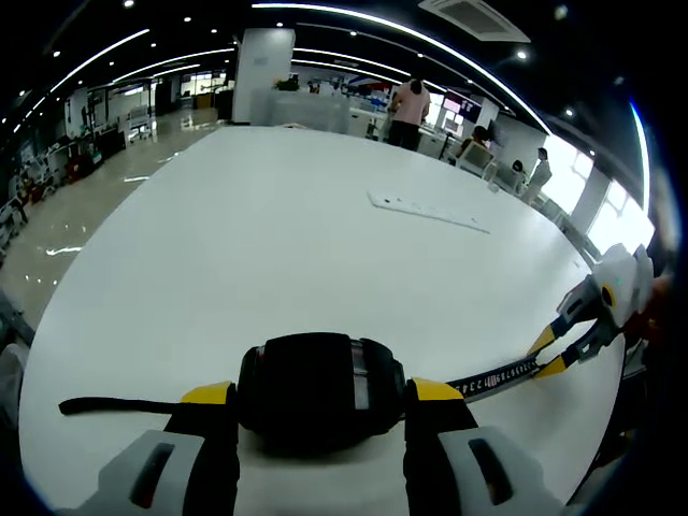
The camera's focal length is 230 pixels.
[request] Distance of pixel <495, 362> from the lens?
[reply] 18.9 cm
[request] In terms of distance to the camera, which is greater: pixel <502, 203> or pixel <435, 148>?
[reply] pixel <435, 148>
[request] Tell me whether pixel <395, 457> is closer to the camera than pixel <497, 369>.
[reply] yes
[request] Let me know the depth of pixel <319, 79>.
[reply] 375.6 cm
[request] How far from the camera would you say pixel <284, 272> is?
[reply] 22.3 cm
